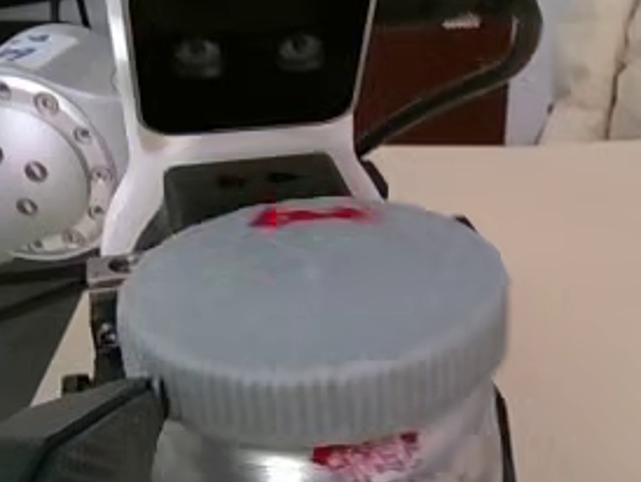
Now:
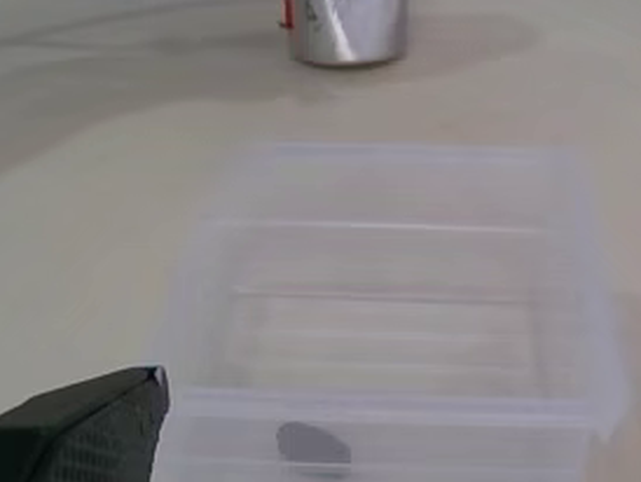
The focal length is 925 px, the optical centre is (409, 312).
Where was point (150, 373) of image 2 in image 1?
on the gripper
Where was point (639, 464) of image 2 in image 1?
out of view
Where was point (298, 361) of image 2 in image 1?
out of view
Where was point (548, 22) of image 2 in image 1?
out of view
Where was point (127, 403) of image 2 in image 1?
on the gripper
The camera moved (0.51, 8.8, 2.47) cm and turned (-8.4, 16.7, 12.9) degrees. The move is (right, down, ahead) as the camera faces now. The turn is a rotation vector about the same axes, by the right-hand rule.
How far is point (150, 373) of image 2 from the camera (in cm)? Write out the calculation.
Match in image 1: it moves with the camera, so can't triangulate
Estimated depth ≈ 10.2 cm
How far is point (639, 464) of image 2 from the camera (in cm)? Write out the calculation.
Match in image 1: out of view, so can't triangulate
Estimated depth ≈ 23.5 cm
